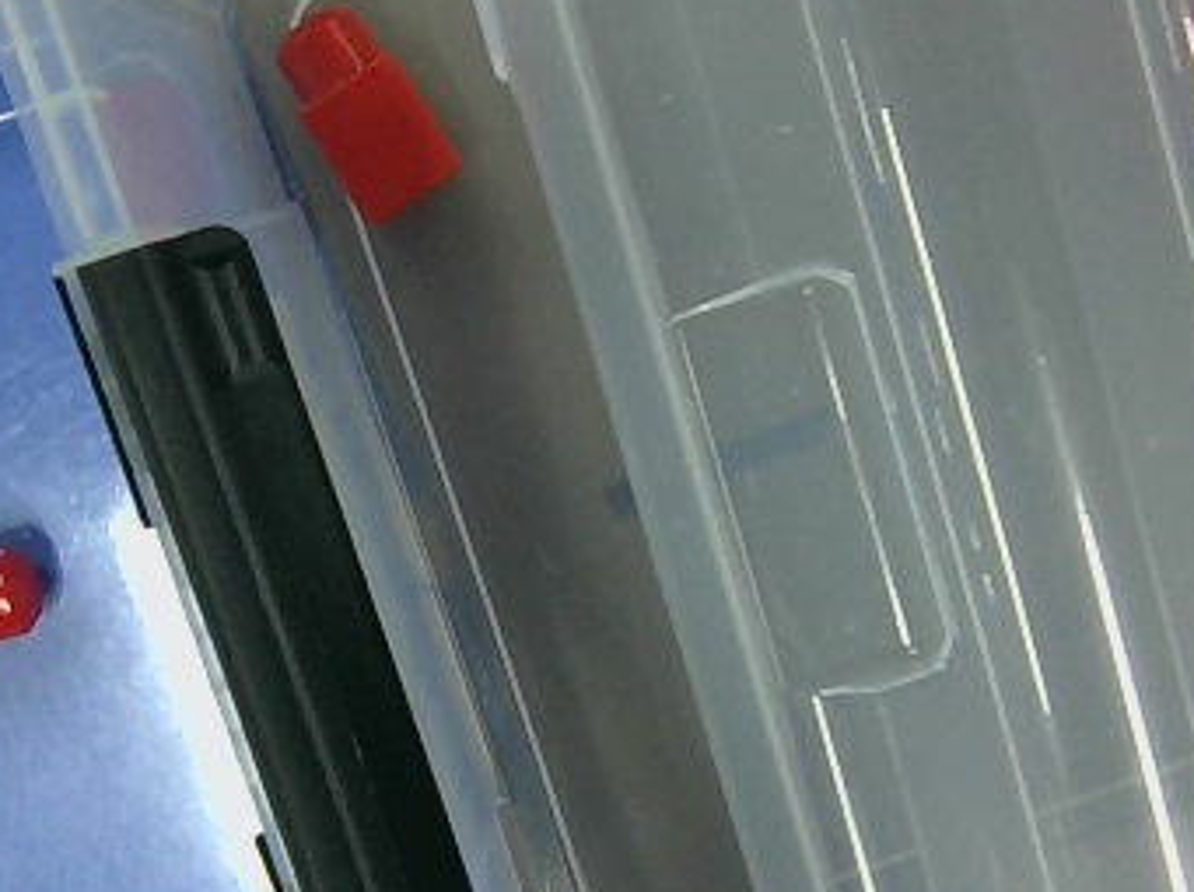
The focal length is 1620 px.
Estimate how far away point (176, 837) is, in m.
0.501
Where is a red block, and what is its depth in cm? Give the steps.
Position in the image: (365, 113)
Endpoints: (306, 19), (417, 197)
Size in the image = √((417 - 306)² + (197 - 19)²) = 210 px
True size ≈ 5.8 cm
Depth = focal length × true size / size in the image = 1620 × 5.8 / 210 = 44.7 cm
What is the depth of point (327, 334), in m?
0.469
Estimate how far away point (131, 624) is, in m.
0.493
